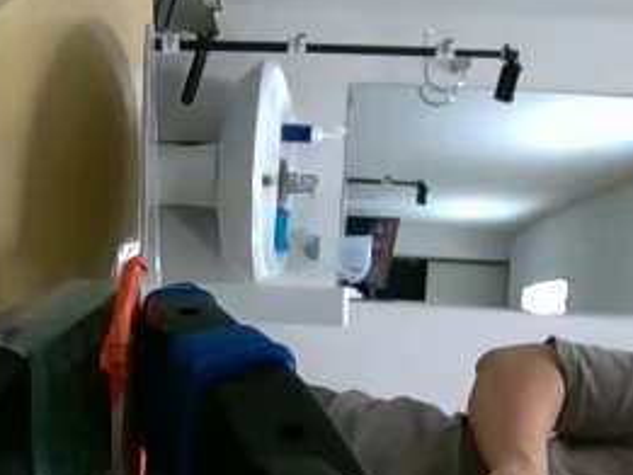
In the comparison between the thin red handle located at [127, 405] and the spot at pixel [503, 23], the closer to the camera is the thin red handle located at [127, 405].
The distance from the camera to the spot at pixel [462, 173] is 2.91 meters.
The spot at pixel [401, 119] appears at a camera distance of 2.81 meters.
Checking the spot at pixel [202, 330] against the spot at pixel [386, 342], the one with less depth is the spot at pixel [202, 330].
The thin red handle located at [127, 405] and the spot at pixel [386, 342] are 2.59 meters apart.
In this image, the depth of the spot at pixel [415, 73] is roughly 2.74 meters.
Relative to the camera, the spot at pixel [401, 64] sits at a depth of 2.72 meters.
